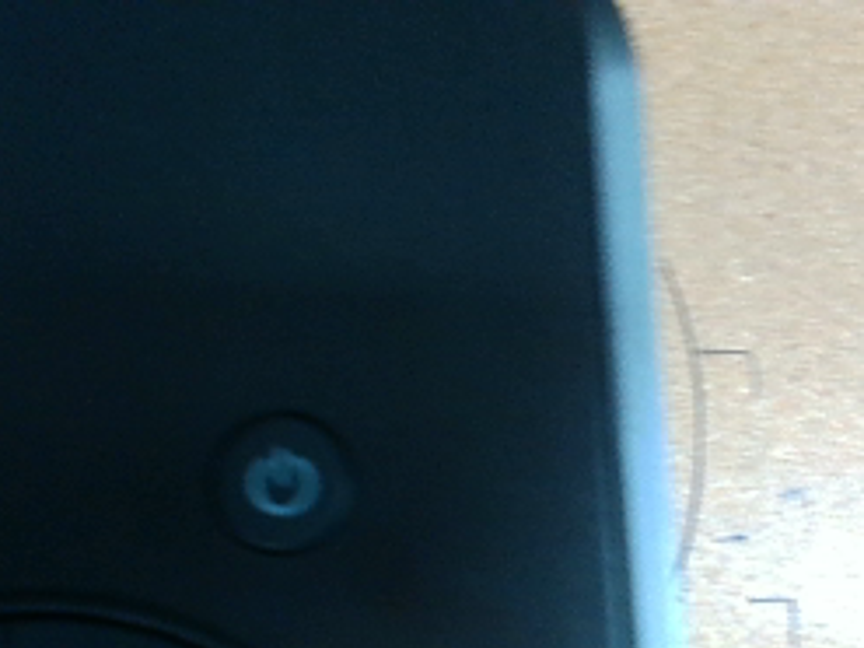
(1) What would you say the width of the round power button is? No need to be exact.
Solution: Approximately 1 cm
(2) How far is the round power button from where the picture was taken? No need to be exact.
Solution: Approximately 9 cm
